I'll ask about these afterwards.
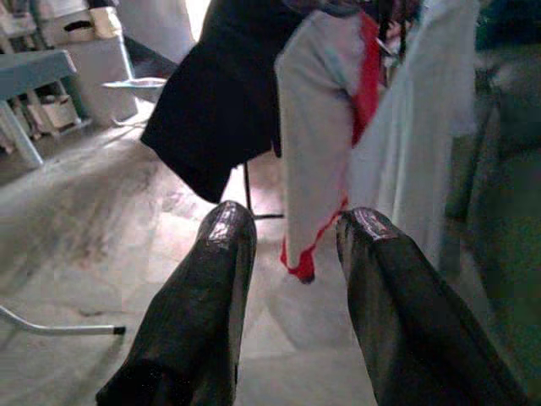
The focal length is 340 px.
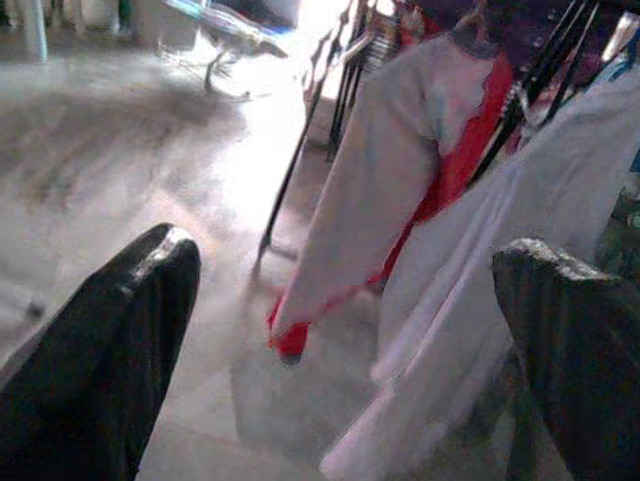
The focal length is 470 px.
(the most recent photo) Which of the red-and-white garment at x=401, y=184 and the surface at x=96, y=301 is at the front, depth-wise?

surface at x=96, y=301

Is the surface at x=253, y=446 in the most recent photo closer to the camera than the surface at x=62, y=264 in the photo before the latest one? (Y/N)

Y

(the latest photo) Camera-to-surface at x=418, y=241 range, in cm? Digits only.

62.8

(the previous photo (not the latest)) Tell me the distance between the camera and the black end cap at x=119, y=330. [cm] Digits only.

95.8

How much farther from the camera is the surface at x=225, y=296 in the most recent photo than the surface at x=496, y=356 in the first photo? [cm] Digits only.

107.7

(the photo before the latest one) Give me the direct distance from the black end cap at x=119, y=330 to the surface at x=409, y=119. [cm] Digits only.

91.1

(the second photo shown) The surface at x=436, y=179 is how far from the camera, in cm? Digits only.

66.1

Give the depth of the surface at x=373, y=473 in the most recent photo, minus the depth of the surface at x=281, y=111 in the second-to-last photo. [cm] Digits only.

19.9

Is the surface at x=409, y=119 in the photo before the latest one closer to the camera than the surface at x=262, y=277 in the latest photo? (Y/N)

Y

